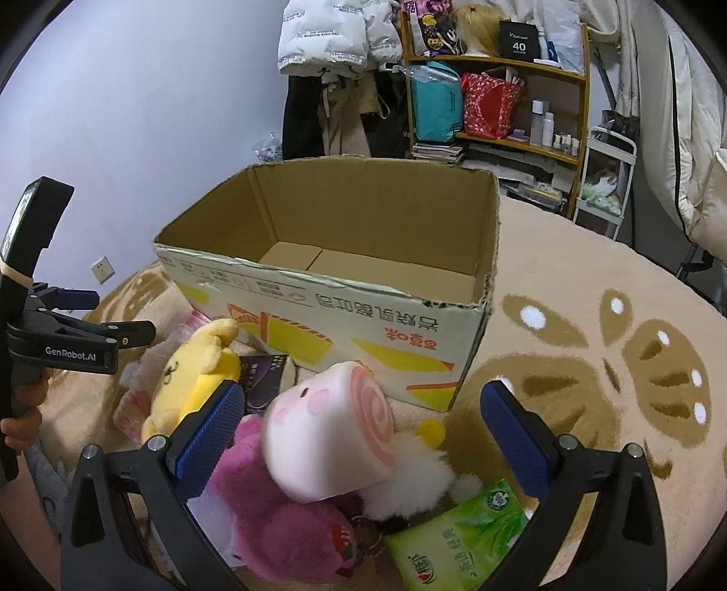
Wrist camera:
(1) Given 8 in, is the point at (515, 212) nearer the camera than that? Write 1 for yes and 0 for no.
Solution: 0
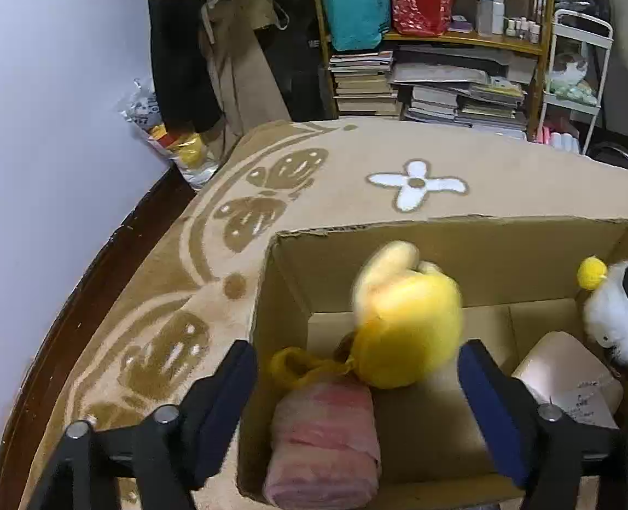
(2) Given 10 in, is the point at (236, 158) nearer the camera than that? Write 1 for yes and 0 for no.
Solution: 0
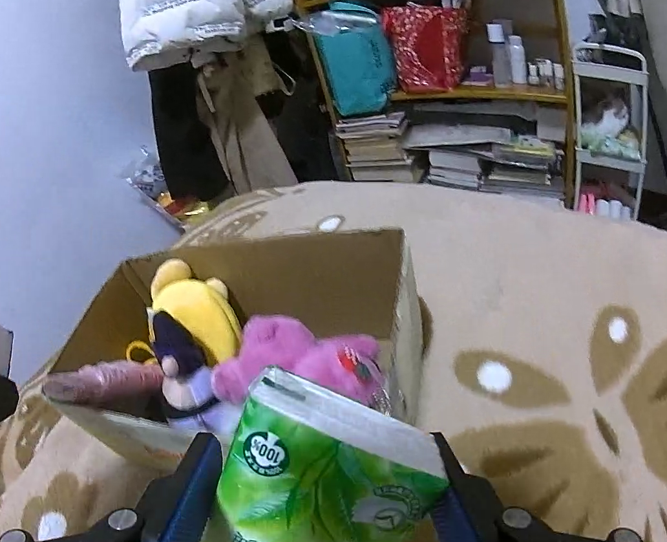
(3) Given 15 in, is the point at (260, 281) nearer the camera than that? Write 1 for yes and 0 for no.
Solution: 1
